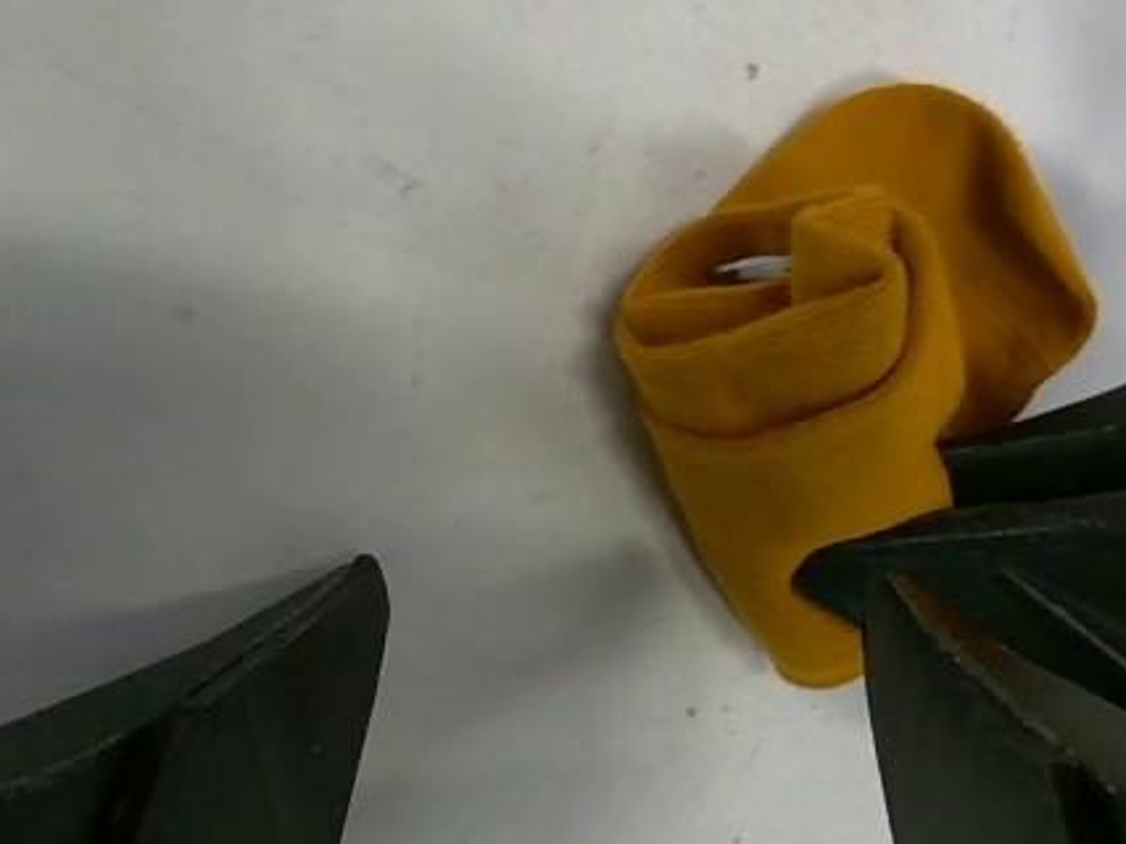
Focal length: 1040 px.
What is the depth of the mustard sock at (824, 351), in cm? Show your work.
Physical size ≈ 5.7 cm
Opposite edges: (664, 242), (945, 434)
Size in the image = √((945 − 664)² + (434 − 242)²) = 340 px
Depth = focal length × physical size / size in the image = 1040 × 5.7 / 340 = 17.4 cm
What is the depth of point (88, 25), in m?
0.114
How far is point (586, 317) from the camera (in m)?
0.173
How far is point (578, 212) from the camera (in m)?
0.168
